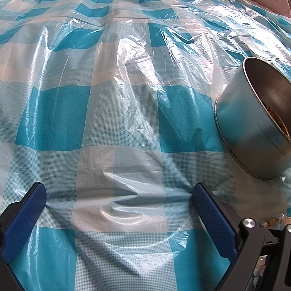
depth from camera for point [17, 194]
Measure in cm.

About 8.6 cm

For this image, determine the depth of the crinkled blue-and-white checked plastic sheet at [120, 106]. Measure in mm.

About 123 mm

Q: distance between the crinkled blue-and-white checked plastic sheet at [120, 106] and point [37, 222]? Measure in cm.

About 9.3 cm

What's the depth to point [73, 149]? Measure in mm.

About 110 mm

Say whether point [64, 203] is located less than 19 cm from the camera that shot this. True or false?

True

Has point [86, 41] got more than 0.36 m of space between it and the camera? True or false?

False

